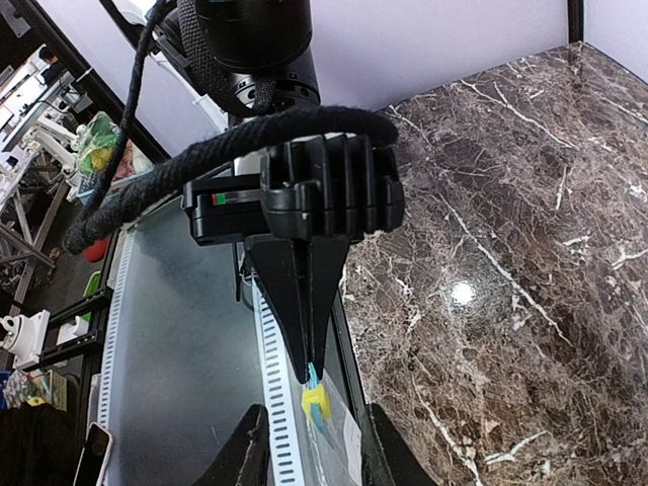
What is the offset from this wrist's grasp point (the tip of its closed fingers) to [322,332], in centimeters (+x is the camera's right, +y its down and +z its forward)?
(0.3, -1.0, 6.8)

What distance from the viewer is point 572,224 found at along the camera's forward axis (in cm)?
36.6

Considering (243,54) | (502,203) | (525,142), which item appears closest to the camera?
(243,54)

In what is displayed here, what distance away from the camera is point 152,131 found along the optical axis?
2.125 feet

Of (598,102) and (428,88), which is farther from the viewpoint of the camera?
(428,88)

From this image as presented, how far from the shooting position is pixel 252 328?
48.2 centimetres

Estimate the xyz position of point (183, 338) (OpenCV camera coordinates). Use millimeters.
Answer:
(-213, 154, 525)

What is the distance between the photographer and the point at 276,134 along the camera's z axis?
0.222 ft

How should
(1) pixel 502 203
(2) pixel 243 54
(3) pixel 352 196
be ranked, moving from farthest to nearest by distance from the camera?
(1) pixel 502 203
(2) pixel 243 54
(3) pixel 352 196

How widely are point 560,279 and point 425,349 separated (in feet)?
0.607

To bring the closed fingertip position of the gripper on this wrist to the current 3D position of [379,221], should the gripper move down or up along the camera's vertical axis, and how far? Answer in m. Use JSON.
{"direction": "up", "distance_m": 0.057}

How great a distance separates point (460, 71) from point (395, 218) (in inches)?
27.66

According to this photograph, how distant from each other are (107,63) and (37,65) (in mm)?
4310

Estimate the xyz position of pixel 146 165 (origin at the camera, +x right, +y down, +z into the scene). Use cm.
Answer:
(-37.6, -17.5, 70.1)

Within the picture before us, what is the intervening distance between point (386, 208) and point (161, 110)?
68.2cm

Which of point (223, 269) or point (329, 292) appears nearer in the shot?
point (329, 292)

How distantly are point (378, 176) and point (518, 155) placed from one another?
49.3cm

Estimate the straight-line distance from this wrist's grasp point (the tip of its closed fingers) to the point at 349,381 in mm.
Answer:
315

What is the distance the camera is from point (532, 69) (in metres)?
0.545

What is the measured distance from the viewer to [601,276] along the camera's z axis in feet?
1.031

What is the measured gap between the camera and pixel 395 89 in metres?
0.637

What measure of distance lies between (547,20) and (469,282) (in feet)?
2.204

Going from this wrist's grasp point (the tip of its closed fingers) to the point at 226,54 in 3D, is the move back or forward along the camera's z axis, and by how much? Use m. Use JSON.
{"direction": "forward", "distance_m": 0.050}

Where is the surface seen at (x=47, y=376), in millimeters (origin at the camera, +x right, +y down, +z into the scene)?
(-987, 488, 951)

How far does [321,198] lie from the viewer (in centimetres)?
8.0

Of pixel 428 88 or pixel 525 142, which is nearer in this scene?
pixel 525 142

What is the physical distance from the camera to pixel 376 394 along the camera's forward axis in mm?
366
